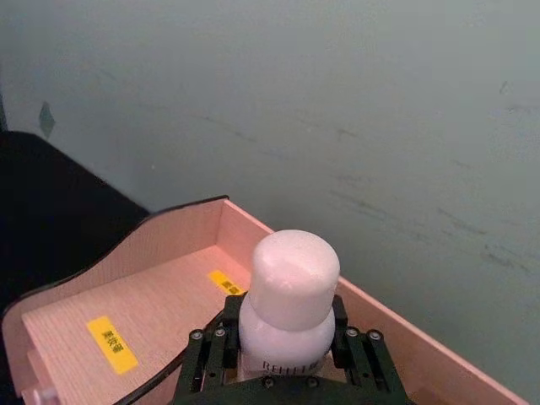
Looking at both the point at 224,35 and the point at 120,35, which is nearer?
the point at 224,35

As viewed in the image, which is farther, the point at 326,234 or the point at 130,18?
the point at 130,18

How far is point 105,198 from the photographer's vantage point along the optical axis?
542 mm

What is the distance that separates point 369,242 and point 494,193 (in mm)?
113

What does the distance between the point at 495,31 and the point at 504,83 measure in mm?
36

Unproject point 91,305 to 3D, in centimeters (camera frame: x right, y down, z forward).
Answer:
(-13.2, 7.6, 24.6)

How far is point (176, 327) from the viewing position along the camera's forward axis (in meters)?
0.245

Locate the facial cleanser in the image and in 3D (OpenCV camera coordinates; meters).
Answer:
(291, 299), at (0.008, 0.034, 0.119)

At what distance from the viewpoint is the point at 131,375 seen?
0.205 m

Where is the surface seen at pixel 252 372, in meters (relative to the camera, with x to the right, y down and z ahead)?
(-0.007, 0.072, 0.139)

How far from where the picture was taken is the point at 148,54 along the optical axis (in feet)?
1.454

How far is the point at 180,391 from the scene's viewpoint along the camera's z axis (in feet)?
0.361

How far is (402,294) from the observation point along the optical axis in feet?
1.048

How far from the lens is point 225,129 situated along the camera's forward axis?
39.8cm

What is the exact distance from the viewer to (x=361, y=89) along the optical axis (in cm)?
29.3

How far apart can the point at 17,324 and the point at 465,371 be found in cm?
29.4

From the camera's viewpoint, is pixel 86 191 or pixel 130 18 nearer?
pixel 130 18

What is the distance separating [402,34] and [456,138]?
0.308 feet
